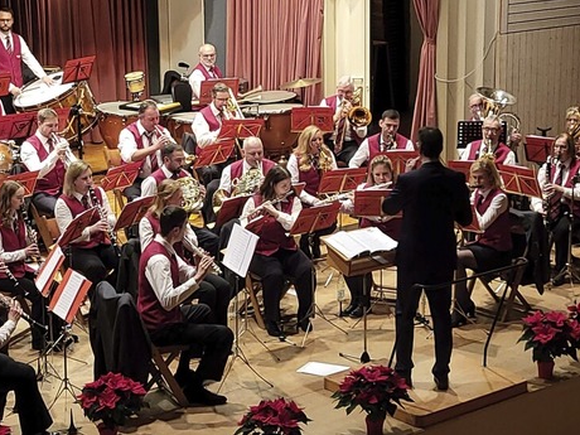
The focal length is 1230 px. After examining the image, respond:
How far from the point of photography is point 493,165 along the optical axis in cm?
862

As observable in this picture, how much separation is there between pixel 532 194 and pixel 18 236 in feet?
11.9

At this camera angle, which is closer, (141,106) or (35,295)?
(35,295)

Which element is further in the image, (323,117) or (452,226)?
(323,117)

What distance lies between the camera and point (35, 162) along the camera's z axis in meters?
9.57

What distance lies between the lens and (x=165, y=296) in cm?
713

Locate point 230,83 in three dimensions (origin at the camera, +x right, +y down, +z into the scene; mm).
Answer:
(-564, -1260, 11586)

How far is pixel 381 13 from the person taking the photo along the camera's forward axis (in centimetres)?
1502

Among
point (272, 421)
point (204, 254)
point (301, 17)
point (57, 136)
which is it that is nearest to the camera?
point (272, 421)

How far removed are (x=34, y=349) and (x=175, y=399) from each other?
137 centimetres

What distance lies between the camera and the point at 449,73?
12.1m

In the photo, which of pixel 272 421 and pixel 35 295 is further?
pixel 35 295

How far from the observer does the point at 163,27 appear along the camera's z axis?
573 inches

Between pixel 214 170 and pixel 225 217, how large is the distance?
7.11ft

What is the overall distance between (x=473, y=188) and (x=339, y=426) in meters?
2.56

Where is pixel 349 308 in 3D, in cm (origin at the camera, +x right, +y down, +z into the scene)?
(44, 67, 910)

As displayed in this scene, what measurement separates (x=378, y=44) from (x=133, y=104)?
3.96 metres

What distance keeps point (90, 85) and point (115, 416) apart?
8.44 meters

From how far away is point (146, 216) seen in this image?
807cm

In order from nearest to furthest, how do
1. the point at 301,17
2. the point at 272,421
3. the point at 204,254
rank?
1. the point at 272,421
2. the point at 204,254
3. the point at 301,17

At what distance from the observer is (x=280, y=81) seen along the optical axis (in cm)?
1349

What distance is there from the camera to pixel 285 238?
859 centimetres

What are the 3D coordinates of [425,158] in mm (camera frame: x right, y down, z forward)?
(762, -333, 6893)
